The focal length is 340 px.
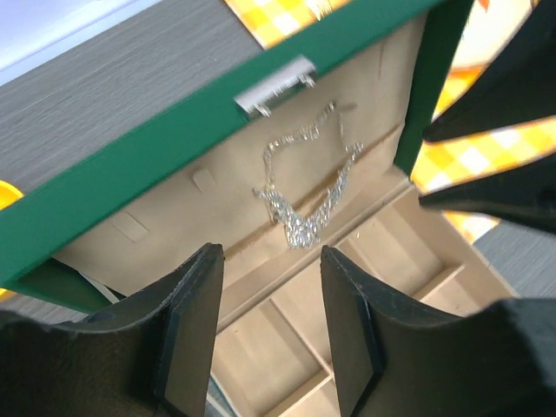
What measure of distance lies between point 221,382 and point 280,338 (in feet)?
0.203

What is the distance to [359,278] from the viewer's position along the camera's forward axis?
102 millimetres

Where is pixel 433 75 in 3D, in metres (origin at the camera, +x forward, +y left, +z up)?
(0.207, -0.095, 0.083)

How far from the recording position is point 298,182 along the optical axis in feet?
0.726

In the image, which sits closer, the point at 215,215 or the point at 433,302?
the point at 215,215

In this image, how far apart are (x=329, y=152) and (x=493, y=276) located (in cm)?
17.9

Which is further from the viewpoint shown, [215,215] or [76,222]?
[215,215]

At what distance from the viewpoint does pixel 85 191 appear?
0.117 m

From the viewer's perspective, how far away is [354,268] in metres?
0.112

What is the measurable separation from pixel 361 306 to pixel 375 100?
0.530 feet

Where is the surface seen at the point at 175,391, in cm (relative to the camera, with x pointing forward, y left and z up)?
(8.0, 2.4, -4.3)

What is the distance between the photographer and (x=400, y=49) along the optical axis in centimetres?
18.8

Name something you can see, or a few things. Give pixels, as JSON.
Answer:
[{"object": "fine sparkling silver chain necklace", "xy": [305, 195]}]

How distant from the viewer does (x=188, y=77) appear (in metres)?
0.384

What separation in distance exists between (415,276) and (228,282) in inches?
7.13

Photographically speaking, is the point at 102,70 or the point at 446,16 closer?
the point at 446,16

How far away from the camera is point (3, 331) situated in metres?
0.034

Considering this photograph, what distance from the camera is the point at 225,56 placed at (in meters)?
0.393
